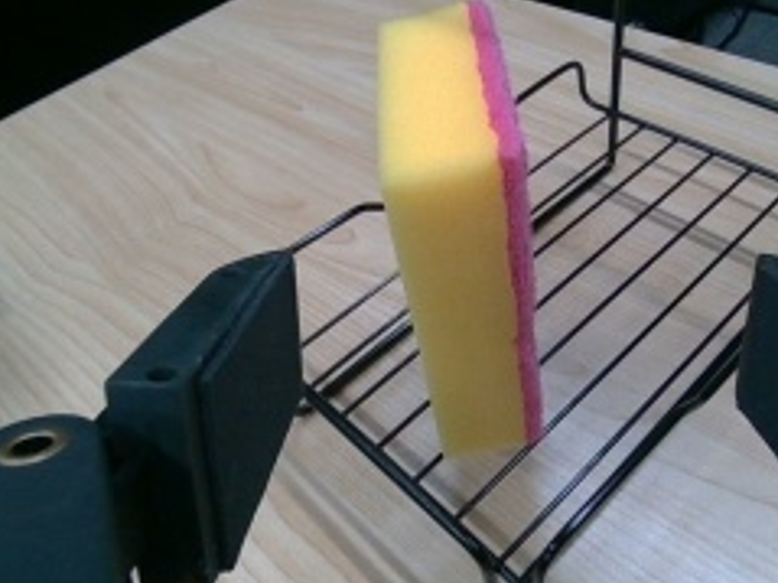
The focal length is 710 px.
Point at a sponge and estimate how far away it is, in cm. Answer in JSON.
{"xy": [450, 229], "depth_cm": 14.6}
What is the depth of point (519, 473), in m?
0.25
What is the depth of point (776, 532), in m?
0.22
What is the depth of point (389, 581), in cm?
22.7
